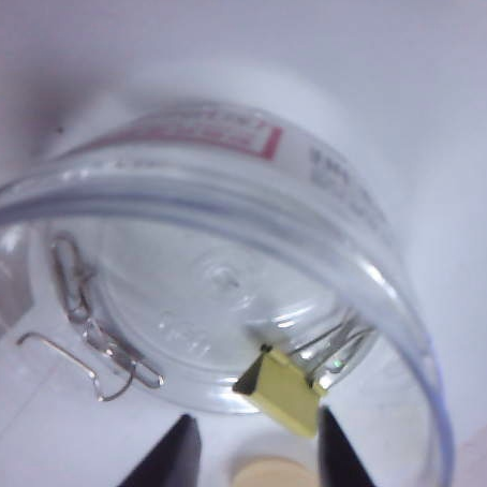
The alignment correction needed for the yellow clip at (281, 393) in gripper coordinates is 0.2cm to the right and 2.7cm down.
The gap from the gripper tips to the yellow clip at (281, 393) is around 4.2cm.
